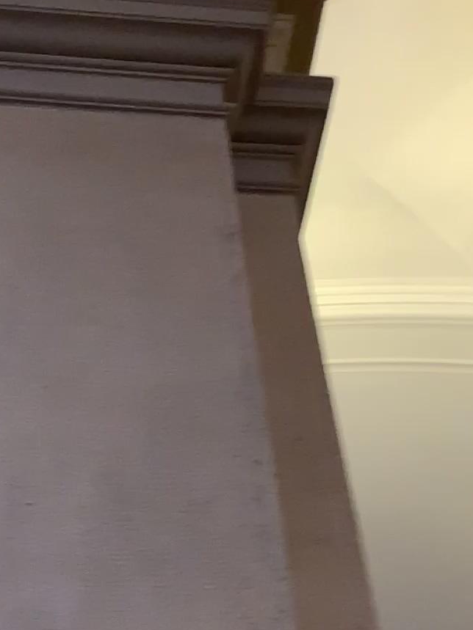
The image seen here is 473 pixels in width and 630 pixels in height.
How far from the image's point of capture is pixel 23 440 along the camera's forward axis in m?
1.77

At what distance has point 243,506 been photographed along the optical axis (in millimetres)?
1723

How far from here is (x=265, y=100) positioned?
2.73 meters

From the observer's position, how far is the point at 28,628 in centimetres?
152

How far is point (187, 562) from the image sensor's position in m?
1.64

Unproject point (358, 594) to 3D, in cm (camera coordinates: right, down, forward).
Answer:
(20, 45, 188)

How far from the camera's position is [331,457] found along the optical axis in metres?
2.11

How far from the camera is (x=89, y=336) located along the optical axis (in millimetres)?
1966

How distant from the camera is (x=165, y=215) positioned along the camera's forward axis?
224 cm

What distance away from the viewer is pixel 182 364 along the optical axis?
6.36 ft

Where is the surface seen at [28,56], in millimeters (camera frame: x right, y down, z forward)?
(-445, -550, 2557)
